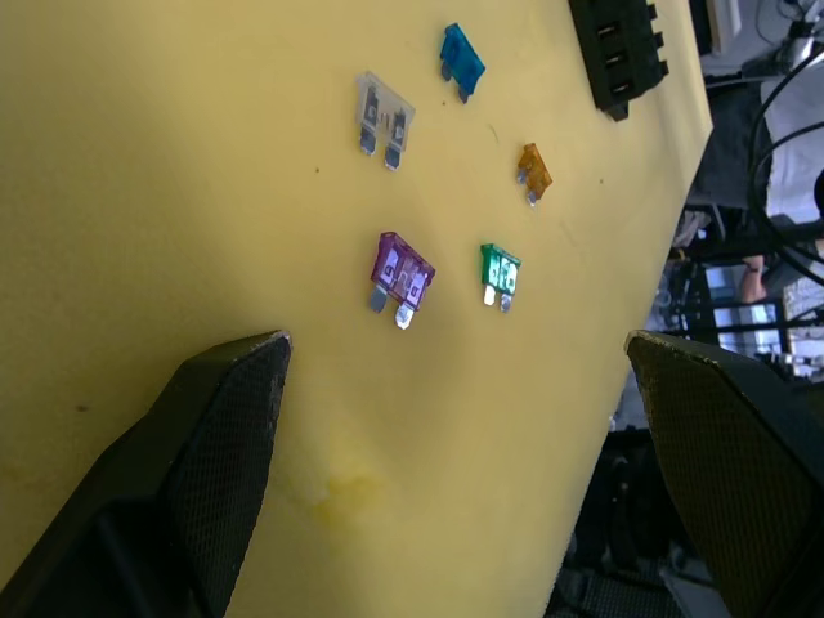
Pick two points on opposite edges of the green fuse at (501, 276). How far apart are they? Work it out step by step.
Real size ~ 2.0 cm
Edge pixels: (500, 247), (503, 310)
Size in pixels = sqrt((503 - 500)**2 + (310 - 247)**2) = 63 px
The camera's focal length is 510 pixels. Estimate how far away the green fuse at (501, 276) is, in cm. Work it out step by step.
Depth = focal length * real size / size in pixels = 510 * 2.0 / 63 = 16.2 cm
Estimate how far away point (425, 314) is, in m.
0.13
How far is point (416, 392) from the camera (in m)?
0.12
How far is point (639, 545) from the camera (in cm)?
33.3
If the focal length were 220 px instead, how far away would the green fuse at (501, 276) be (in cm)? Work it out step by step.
Depth = focal length * real size / size in pixels = 220 * 2.0 / 63 = 7.0 cm
